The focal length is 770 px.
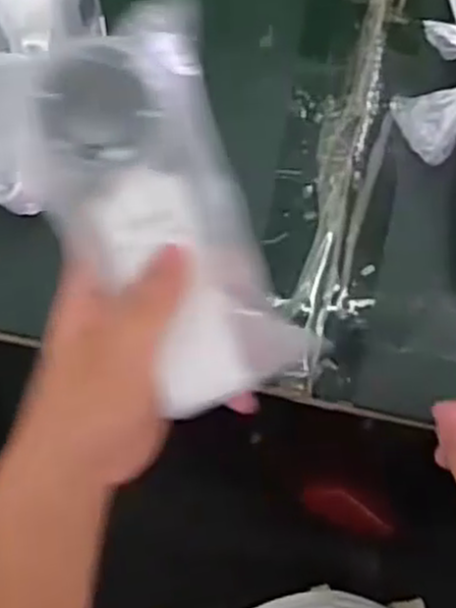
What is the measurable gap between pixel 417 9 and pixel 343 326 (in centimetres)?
21.8

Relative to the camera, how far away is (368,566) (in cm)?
60.7

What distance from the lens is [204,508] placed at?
0.789 meters

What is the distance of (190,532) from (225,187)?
20.28 inches

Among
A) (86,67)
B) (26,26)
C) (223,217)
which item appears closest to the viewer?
(86,67)

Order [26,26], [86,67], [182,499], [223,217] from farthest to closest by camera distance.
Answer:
[182,499] → [26,26] → [223,217] → [86,67]

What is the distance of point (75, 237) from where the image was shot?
352 mm

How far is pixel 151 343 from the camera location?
34.4cm

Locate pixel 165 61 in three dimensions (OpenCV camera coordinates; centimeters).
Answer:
(-2.7, -10.5, 32.5)

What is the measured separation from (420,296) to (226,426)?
0.364m

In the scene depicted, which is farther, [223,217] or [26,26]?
[26,26]

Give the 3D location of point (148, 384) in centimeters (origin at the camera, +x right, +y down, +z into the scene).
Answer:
(-3.5, 3.5, 34.9)

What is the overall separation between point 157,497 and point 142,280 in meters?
0.482

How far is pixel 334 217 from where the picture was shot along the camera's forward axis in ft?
1.601

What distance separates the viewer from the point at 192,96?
1.084ft

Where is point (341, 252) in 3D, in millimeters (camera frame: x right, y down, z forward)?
(72, -33, 484)

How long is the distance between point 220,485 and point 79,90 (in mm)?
552

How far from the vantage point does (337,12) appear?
1.659 ft

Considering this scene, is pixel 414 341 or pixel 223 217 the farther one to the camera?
pixel 414 341

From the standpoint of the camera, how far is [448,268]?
48.4 cm

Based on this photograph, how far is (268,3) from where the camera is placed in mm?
507

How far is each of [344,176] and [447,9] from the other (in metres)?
0.133

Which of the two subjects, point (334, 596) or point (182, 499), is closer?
point (334, 596)
